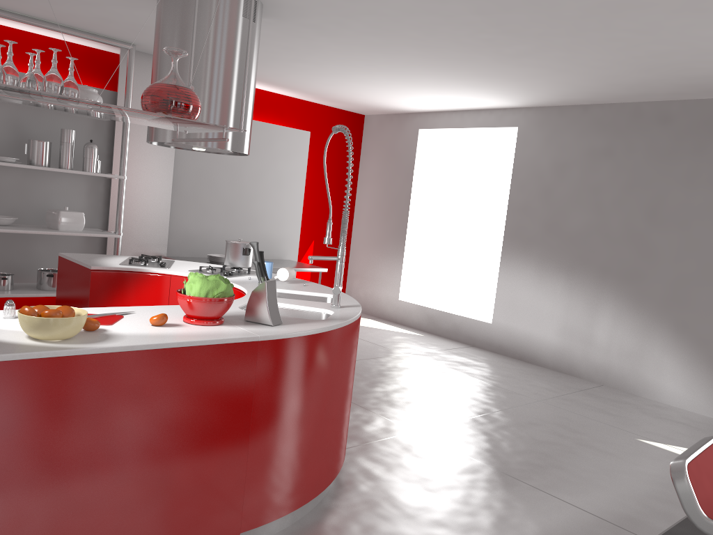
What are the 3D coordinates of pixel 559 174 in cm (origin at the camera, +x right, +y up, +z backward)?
(201, 92, -611)

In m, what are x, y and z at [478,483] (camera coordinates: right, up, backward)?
(0.65, -1.16, -3.32)

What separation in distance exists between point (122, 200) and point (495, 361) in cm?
389

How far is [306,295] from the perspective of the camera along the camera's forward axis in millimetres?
3563

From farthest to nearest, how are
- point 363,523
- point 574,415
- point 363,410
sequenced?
point 574,415 → point 363,410 → point 363,523

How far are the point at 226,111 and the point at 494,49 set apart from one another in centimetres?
197

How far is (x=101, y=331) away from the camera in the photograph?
2.12 metres

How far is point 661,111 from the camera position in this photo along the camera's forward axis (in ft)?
17.7

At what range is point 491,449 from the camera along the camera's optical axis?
151 inches

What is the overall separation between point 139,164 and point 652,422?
500cm

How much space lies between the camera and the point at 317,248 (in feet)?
26.2

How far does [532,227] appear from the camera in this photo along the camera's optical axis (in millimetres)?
6322

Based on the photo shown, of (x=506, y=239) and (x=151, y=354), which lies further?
(x=506, y=239)

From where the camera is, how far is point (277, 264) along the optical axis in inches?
262

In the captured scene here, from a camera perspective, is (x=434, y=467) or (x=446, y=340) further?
(x=446, y=340)

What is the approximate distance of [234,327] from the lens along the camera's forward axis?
242 cm

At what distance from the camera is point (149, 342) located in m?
2.05

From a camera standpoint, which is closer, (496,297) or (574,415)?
(574,415)

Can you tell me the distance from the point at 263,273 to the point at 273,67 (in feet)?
12.5

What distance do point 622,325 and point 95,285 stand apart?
14.6ft

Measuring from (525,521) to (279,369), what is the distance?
4.84 ft

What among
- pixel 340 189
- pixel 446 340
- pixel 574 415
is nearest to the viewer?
pixel 574 415

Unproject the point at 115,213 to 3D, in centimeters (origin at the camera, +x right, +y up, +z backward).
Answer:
(-227, 51, -582)
